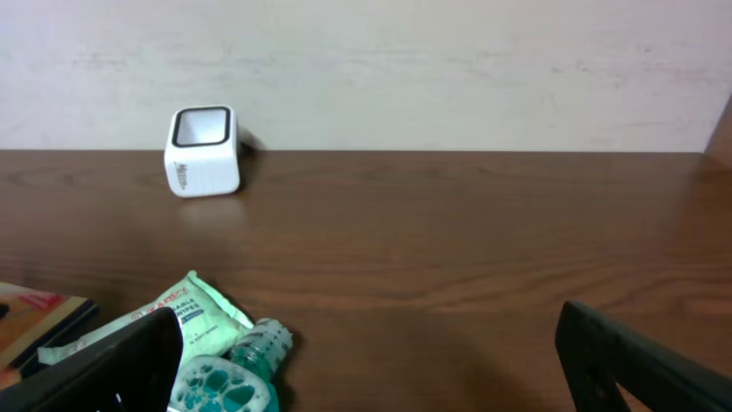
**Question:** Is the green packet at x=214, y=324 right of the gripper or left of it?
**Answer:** left

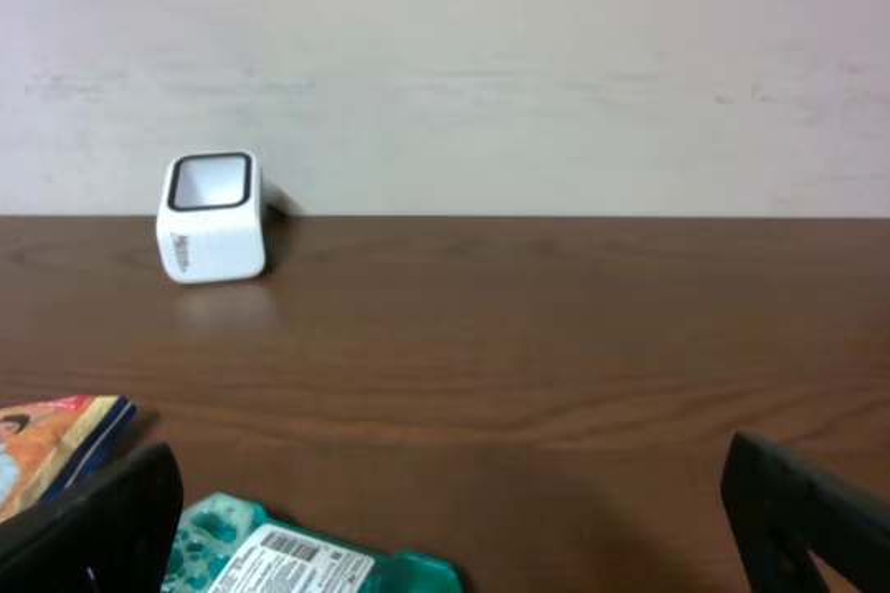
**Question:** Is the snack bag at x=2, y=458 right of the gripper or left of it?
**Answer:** left

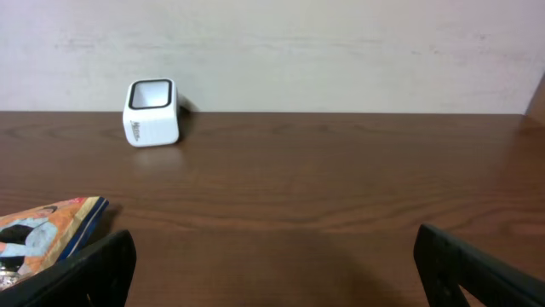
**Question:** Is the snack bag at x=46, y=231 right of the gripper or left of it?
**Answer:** left

